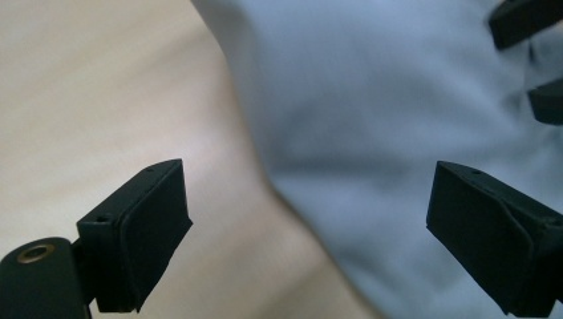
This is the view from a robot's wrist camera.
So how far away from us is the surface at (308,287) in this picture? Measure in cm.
Roughly 12.3 cm.

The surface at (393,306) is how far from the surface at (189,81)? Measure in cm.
Roughly 14.9 cm.

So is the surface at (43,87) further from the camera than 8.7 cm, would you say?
Yes.

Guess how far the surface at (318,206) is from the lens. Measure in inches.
Roughly 4.7 in.

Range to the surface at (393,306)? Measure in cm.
Roughly 12.6 cm.

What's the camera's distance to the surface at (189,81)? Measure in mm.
Roughly 157 mm.

